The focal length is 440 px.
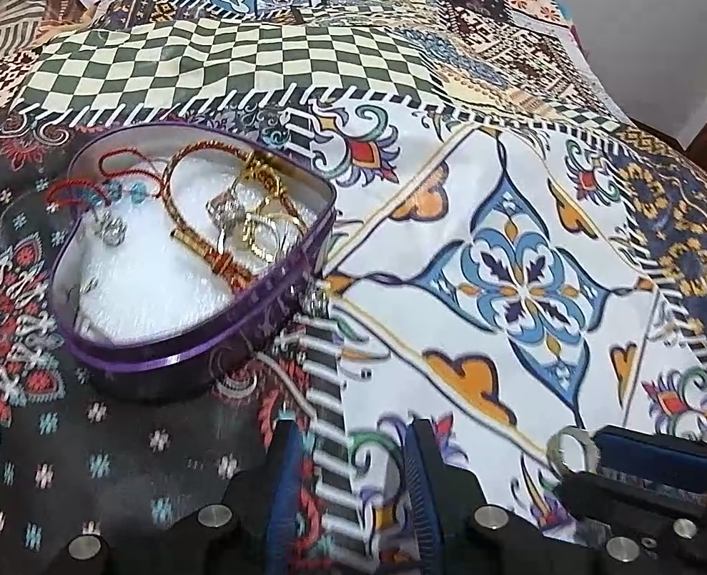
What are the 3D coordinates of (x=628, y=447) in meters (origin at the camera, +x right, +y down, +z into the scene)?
(0.102, 0.057, 0.131)

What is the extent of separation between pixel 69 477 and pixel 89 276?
0.204 ft

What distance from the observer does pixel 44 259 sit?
145 mm

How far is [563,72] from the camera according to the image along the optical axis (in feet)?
1.80

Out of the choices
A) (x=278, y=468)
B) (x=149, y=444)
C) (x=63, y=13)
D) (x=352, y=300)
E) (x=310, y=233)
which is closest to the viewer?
(x=278, y=468)

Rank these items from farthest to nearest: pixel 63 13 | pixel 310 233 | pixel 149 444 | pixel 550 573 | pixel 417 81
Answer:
pixel 63 13 → pixel 417 81 → pixel 310 233 → pixel 149 444 → pixel 550 573

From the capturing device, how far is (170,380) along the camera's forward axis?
4.63 inches

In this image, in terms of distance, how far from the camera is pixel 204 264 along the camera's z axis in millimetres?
132

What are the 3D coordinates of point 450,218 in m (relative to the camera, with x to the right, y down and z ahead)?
(0.044, -0.032, 0.196)

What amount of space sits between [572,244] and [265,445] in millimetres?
183

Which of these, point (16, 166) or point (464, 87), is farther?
point (464, 87)

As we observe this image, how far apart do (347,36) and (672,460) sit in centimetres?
28.1

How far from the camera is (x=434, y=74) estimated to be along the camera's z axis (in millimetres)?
249

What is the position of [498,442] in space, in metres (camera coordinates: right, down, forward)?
(0.051, 0.054, 0.142)

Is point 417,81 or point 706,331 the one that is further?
point 417,81

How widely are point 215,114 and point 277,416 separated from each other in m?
0.15

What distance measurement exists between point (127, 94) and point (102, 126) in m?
0.03

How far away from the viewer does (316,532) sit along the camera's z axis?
0.11 metres

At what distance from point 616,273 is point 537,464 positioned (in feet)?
0.44

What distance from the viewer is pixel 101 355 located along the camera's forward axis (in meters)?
0.10

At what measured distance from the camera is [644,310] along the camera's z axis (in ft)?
0.66

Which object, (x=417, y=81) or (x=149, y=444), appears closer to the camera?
(x=149, y=444)

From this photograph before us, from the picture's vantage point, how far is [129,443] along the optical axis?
4.36 inches
